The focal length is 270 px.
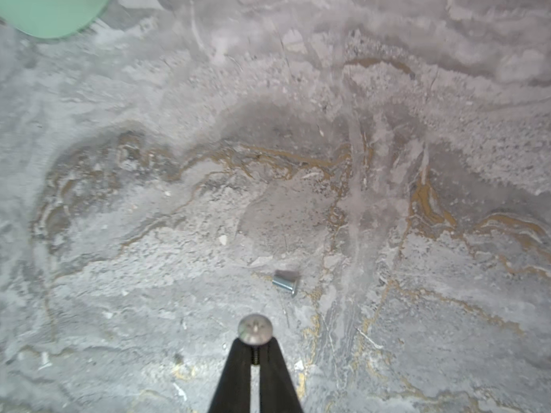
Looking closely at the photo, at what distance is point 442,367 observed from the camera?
16.4cm

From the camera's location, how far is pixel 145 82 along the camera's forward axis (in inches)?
6.60

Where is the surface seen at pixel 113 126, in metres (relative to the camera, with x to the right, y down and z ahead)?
(-0.110, -0.051, 0.170)

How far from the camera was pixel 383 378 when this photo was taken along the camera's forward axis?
0.17 meters

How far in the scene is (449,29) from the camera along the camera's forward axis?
0.16m

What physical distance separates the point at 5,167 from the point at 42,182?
32 millimetres

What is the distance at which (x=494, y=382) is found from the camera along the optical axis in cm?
16.2

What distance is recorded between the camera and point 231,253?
0.552 ft

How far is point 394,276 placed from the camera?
6.43 inches

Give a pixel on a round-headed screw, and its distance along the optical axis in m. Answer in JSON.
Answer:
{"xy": [253, 330], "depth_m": 0.084}

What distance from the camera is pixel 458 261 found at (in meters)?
0.16

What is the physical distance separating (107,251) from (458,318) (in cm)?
22.2

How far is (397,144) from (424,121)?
1.9 centimetres

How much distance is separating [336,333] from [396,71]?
150mm

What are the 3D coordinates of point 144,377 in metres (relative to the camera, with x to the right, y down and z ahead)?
(-0.089, 0.107, 0.175)
